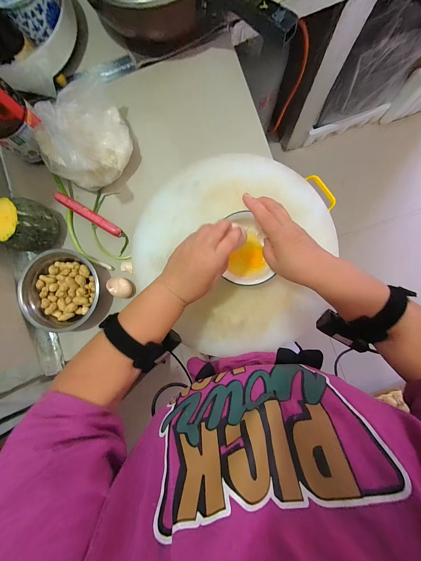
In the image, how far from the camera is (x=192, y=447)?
191 millimetres

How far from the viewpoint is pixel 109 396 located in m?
0.244

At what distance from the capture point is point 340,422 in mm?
184

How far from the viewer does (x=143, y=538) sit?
0.494ft

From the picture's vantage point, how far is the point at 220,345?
442mm

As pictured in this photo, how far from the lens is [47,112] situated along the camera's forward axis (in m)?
0.363

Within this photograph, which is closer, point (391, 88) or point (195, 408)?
point (195, 408)

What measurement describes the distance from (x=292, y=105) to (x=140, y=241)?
3.333 ft

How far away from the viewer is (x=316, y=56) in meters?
0.756

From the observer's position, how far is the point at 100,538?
15.5 cm

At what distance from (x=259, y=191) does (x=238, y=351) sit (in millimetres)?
330

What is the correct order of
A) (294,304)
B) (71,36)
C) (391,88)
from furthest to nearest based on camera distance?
1. (391,88)
2. (71,36)
3. (294,304)

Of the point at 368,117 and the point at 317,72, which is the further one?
the point at 368,117

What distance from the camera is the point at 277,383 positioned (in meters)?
0.245

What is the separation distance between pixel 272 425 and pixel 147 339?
0.162 meters

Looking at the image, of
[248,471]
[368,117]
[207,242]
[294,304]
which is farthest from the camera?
[368,117]

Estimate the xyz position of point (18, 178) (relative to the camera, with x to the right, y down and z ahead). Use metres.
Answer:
(-0.444, -0.236, 0.510)

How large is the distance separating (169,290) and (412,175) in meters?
1.717

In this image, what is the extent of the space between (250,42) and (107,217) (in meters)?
0.739

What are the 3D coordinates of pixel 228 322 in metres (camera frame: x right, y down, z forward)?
(0.036, 0.085, 0.444)

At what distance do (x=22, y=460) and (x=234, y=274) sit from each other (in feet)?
1.128

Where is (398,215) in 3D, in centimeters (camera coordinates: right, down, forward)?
(117.9, -40.9, 138.4)

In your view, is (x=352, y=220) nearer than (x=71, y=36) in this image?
No
